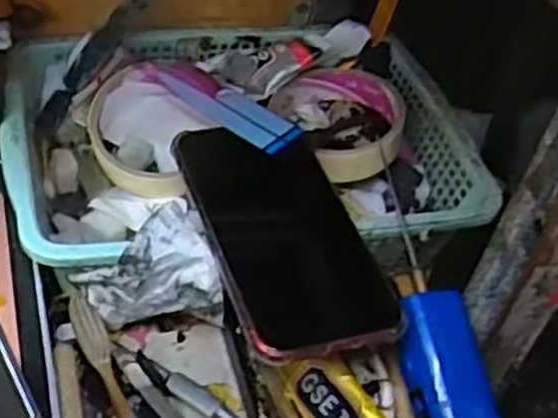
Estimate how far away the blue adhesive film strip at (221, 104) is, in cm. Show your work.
Endpoints: (151, 64), (288, 144)
True size: about 9.4 cm
Apparent size = sqrt((288 - 151)^2 + (144 - 64)^2) = 159 px
Focal length: about 800 px
Depth = focal length * true size / apparent size = 800 * 9.4 / 159 = 47.3 cm
